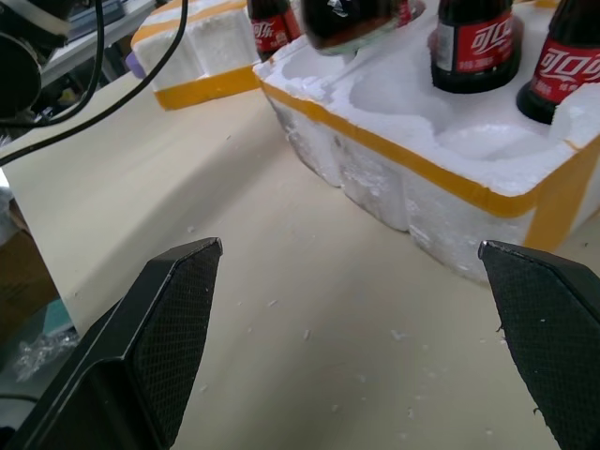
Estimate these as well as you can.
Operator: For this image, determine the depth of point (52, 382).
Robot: 54 millimetres
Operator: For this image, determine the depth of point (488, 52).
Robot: 246 millimetres
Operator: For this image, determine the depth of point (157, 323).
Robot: 63 millimetres
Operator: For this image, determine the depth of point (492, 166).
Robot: 176 millimetres
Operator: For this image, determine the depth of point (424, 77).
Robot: 285 millimetres
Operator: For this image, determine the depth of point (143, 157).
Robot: 493 millimetres
